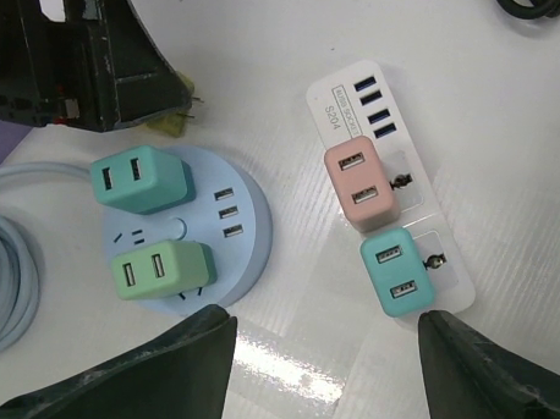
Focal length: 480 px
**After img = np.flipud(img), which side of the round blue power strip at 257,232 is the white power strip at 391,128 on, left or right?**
right

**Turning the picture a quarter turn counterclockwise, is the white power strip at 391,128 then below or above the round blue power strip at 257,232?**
above

